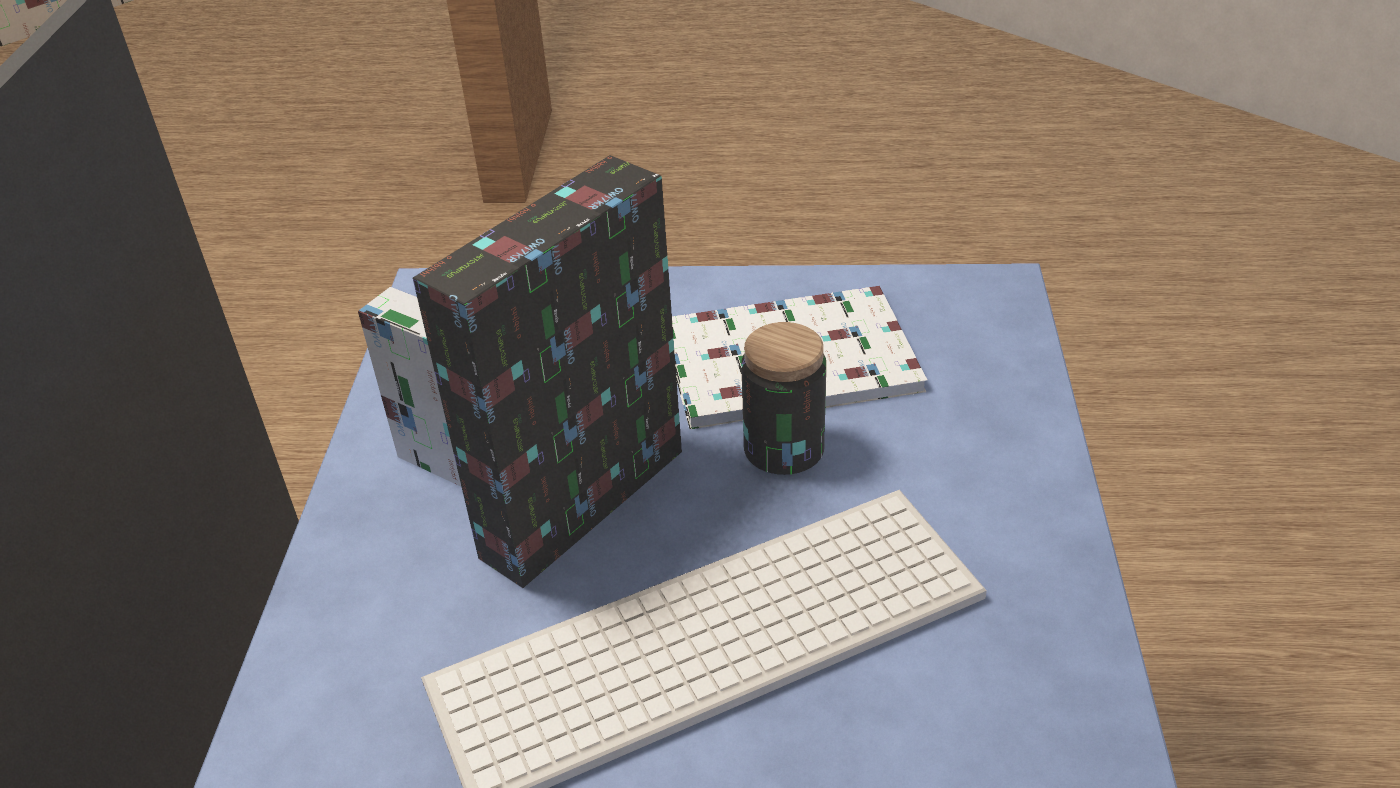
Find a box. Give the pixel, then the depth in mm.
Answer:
[556, 363], 978 mm

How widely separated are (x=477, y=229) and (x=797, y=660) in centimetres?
228.4

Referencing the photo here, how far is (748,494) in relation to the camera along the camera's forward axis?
1137 millimetres

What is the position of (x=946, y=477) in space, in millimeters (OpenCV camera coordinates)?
(221, 75, 1142)

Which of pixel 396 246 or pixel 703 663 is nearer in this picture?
pixel 703 663

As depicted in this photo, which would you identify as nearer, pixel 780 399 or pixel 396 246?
pixel 780 399

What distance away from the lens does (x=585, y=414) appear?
1.035m

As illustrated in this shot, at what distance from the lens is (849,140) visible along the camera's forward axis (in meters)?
3.338

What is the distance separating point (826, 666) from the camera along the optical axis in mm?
987

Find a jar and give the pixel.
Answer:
[784, 398]

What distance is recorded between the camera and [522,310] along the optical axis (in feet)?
3.023

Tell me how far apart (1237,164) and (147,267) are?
2.691 meters

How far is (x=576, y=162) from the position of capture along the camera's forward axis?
3.315 m

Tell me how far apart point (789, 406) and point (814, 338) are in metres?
0.063

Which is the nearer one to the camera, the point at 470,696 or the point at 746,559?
the point at 470,696

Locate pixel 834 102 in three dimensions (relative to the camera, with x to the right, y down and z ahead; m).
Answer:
(0.370, -0.801, 3.498)

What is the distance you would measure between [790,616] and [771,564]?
0.058 meters

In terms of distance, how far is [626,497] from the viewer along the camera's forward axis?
44.71 inches

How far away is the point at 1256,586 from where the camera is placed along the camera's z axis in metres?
2.151
